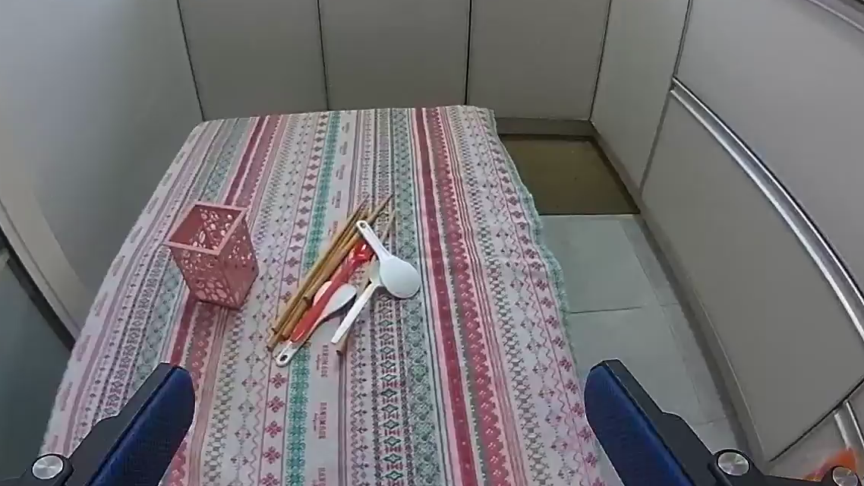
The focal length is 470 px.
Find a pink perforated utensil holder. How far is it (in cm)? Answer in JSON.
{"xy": [219, 261], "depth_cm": 48.4}
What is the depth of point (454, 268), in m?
0.59
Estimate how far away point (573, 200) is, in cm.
120.4
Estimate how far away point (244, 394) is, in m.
0.46
